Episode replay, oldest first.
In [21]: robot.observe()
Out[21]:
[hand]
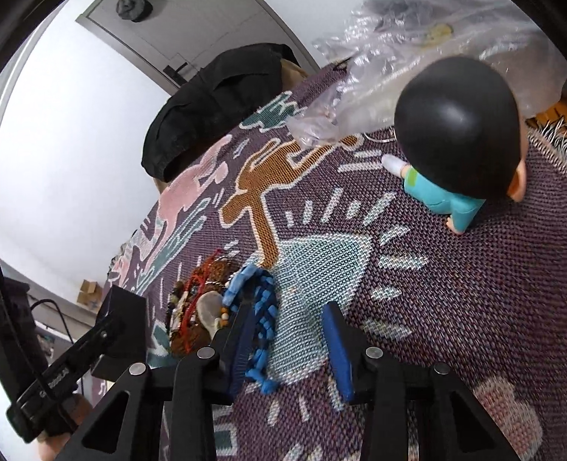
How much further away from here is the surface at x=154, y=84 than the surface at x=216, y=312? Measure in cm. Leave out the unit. 98.3
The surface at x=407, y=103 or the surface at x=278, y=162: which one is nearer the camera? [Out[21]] surface at x=407, y=103
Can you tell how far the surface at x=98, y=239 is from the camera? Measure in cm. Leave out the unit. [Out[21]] 163.8
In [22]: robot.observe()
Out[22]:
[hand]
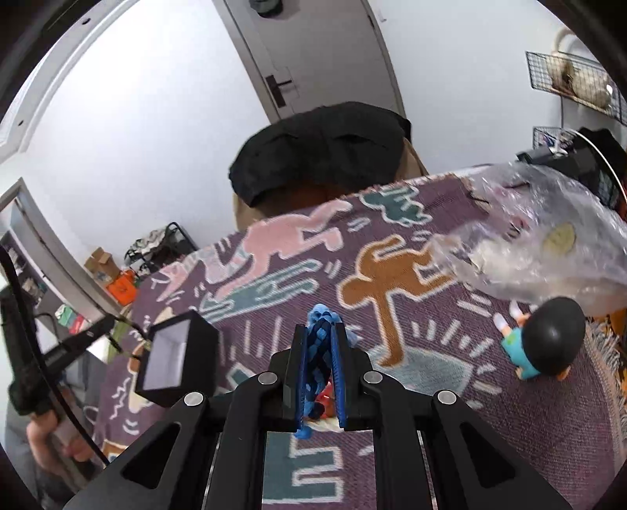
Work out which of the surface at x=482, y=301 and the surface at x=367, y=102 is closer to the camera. surface at x=482, y=301
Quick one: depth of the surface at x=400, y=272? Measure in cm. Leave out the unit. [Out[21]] 11.6
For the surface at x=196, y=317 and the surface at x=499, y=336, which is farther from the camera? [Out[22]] surface at x=196, y=317
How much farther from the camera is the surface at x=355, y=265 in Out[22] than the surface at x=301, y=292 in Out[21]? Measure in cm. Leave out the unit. 18.2
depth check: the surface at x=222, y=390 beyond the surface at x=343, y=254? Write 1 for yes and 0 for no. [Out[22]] 0
